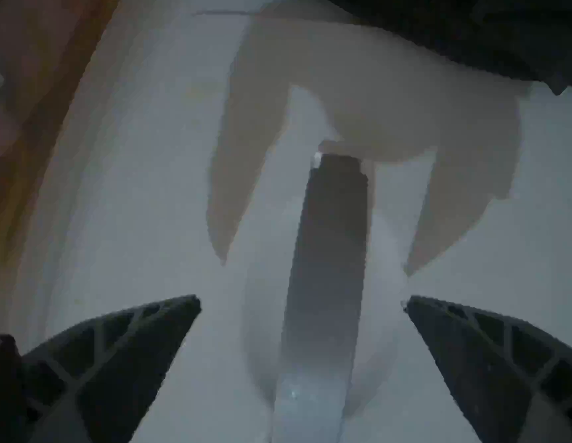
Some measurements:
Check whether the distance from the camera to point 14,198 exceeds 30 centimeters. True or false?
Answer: false
